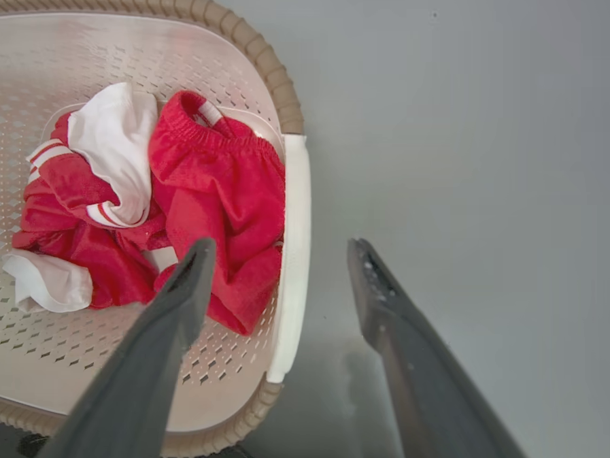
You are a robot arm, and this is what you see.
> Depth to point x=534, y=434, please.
Along the camera's viewing axis, point x=534, y=434 is 30.8 cm out.
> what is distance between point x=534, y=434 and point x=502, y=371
The straight-line distance between point x=534, y=434 and point x=502, y=371 is 7.0 cm.
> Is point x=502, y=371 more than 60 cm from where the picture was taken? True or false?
false
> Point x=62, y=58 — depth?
The z-distance from the camera to point x=62, y=58 is 22.3 cm.
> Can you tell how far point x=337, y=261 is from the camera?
Looking through the camera, point x=337, y=261 is about 29.9 cm away.
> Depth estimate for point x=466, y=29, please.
In camera coordinates, point x=466, y=29 has a depth of 27.2 cm.
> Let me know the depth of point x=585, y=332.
The z-distance from the camera to point x=585, y=332 is 29.7 cm.
